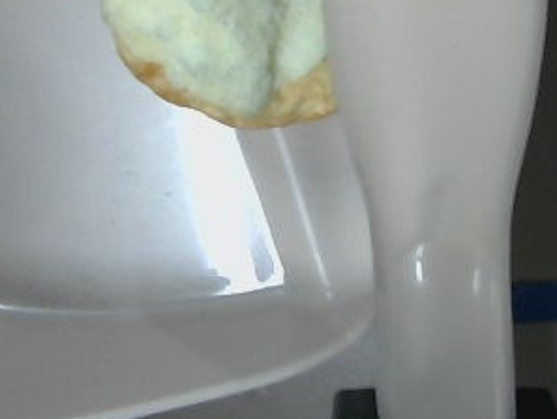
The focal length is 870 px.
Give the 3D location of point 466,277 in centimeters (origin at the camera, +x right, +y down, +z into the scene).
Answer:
(3.1, 1.1, 14.3)

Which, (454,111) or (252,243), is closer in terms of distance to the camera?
(454,111)

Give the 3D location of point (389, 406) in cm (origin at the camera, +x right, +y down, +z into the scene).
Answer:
(1.9, 3.3, 15.0)

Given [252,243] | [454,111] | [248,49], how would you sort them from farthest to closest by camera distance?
[252,243]
[248,49]
[454,111]

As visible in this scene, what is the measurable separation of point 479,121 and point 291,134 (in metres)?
0.078

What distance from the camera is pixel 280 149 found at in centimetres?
21.4

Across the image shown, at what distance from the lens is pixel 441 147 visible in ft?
0.465

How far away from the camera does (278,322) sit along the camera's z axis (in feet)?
0.735

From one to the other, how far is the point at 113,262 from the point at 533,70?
133mm

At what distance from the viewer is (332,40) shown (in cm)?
14.8

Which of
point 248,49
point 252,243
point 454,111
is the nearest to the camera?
point 454,111

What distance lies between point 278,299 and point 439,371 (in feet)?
0.273

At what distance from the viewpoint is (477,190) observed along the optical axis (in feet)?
0.466

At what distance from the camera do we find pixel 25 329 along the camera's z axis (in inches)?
9.61

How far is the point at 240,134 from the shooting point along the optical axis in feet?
0.712

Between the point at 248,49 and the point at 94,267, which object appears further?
the point at 94,267

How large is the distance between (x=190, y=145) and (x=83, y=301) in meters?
0.053

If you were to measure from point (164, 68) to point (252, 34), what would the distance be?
20mm

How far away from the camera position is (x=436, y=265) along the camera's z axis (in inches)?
5.66

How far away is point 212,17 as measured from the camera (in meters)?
0.169

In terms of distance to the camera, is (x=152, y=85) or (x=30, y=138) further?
(x=30, y=138)

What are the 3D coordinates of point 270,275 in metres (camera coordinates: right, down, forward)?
(-0.002, 0.016, 0.223)
